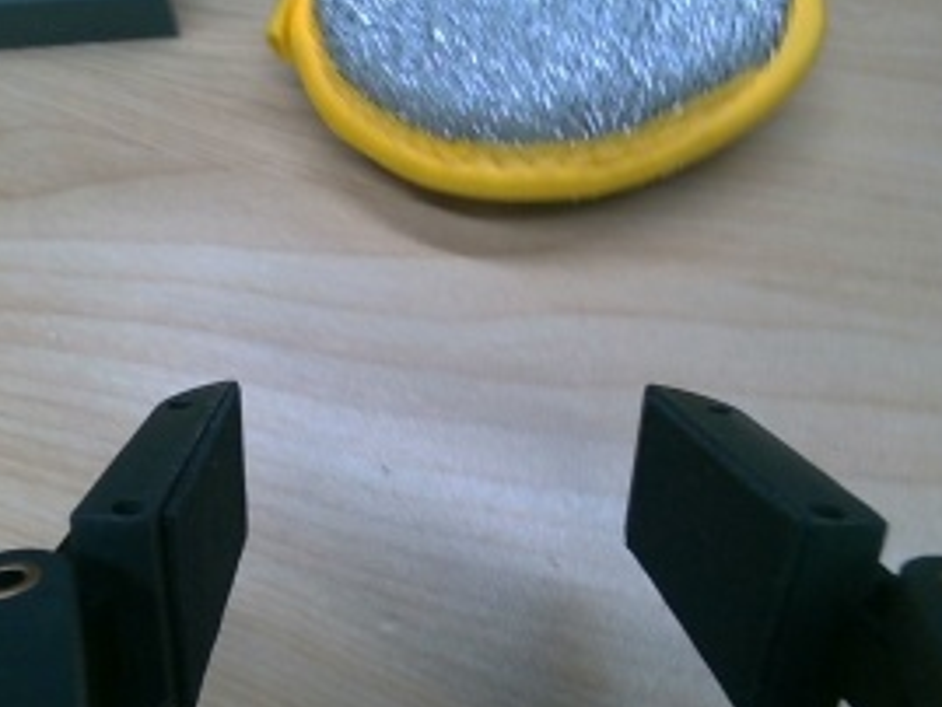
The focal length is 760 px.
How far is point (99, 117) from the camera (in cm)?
18.8
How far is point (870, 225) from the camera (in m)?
0.159
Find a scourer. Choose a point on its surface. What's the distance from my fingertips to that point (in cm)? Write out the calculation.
Where the fingertips would meet: at (437, 457), depth ≈ 11.2 cm
Scourer: at (520, 96), depth ≈ 14.7 cm
Ahead = object depth − fingertip depth = 14.7 − 11.2 = 3.5 cm
Right of the fingertips ≈ 1.9 cm
Down from the fingertips ≈ -6.8 cm
Straight-line distance = √(ahead² + right² + down²) = √(3.5² + 1.9² + (-6.8)²) = 7.9 cm
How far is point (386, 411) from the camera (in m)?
0.145
